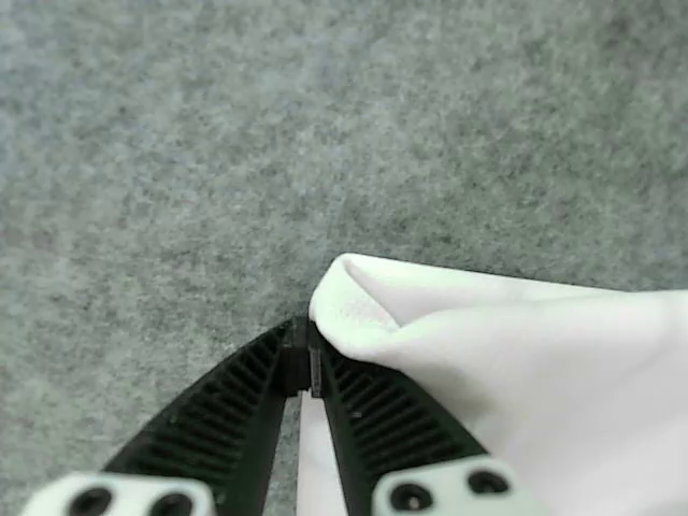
distance from camera to the shirt at (516, 376) = 11.0 cm
distance from camera to the spot at pixel (306, 344) = 11.3 cm
distance from camera to the spot at pixel (392, 497) = 7.2 cm
